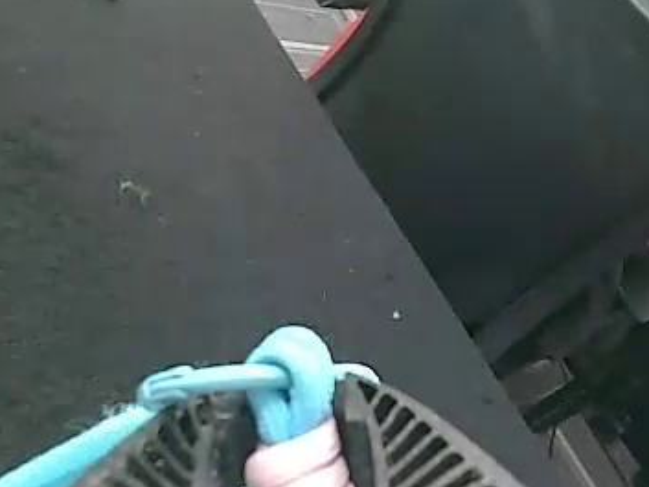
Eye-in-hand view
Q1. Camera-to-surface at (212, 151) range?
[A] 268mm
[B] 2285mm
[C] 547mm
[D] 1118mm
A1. C

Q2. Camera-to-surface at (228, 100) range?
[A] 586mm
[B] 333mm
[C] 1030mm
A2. A

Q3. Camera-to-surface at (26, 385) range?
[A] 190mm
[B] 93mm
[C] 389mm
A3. C

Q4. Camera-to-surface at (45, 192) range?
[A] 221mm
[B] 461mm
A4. B

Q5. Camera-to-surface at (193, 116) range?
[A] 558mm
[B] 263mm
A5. A

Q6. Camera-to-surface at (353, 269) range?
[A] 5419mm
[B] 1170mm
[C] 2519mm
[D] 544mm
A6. D

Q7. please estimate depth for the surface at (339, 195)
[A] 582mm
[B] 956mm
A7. A

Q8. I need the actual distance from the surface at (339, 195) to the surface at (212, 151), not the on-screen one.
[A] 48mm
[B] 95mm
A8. B

